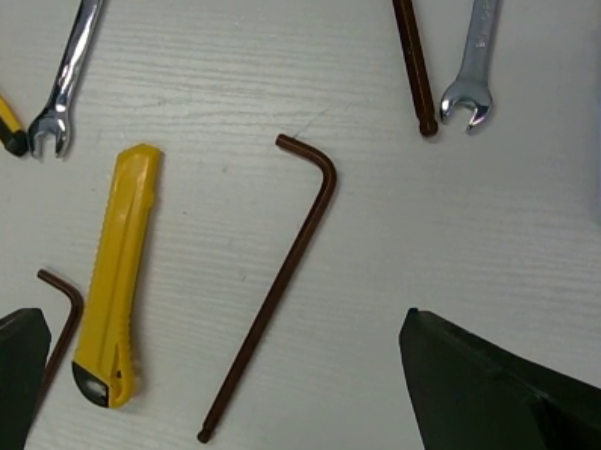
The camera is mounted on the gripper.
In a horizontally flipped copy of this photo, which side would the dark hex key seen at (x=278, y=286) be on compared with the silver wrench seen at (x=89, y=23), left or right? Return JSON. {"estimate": "left"}
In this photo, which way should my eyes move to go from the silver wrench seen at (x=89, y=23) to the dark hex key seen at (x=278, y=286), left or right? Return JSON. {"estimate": "right"}
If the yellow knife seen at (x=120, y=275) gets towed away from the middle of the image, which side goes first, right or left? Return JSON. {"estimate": "left"}
